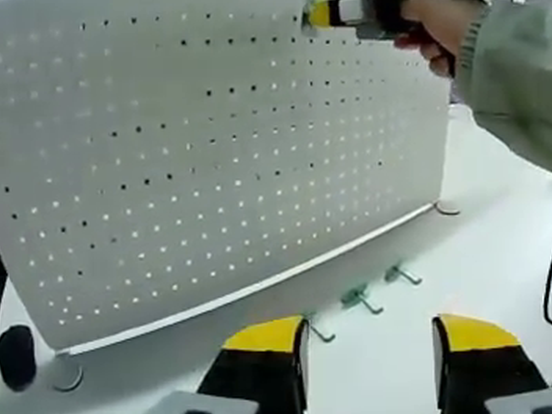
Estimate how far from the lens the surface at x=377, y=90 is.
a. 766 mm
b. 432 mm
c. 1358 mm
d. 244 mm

b

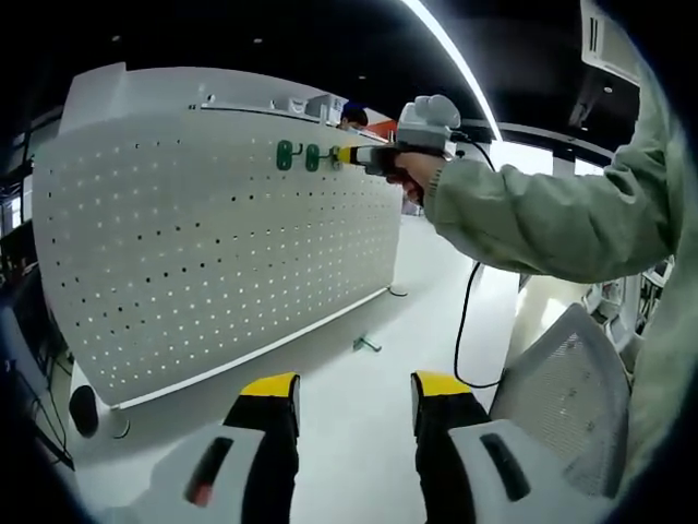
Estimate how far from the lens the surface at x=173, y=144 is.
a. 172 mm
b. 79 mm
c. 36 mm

a

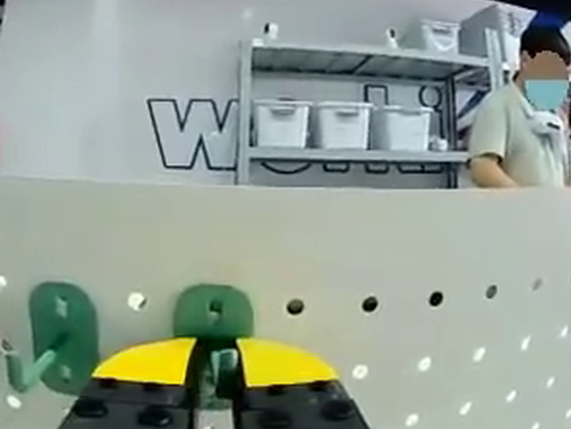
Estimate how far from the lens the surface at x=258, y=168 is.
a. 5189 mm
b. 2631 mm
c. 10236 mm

b

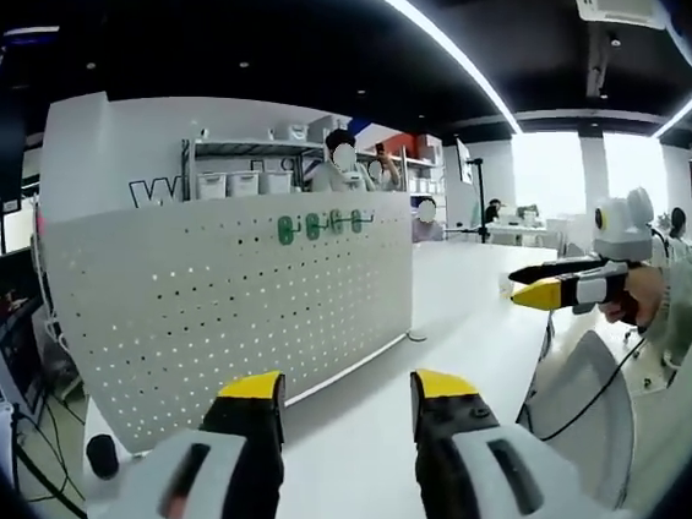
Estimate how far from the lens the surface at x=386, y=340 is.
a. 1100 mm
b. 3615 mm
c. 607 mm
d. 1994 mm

c

